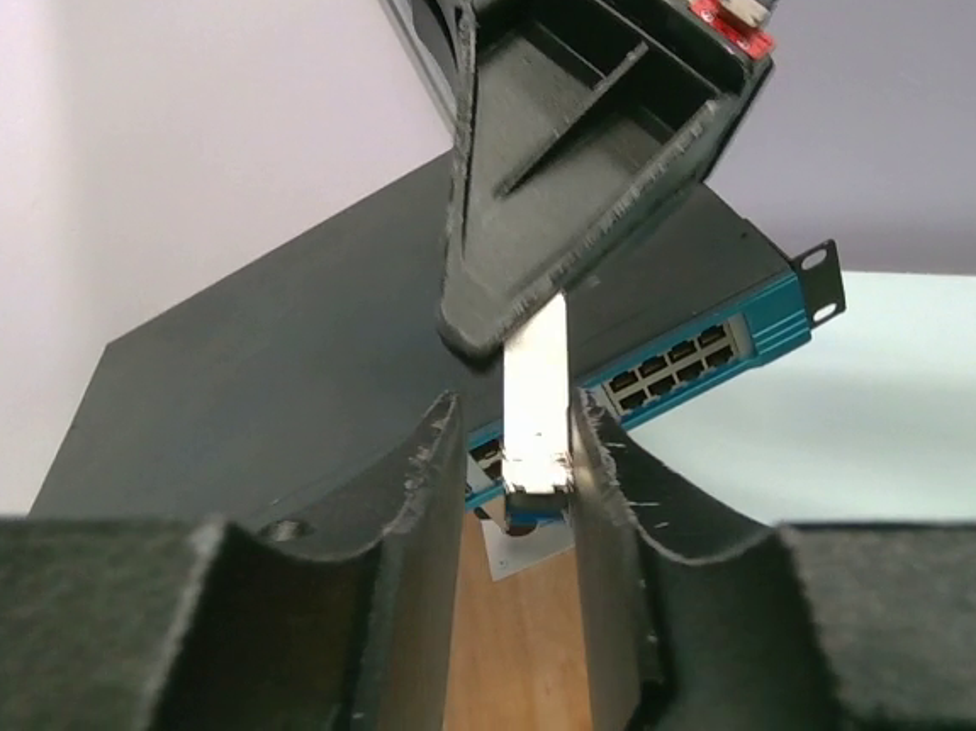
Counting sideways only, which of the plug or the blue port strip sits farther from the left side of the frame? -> The blue port strip
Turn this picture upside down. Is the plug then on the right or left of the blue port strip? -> Right
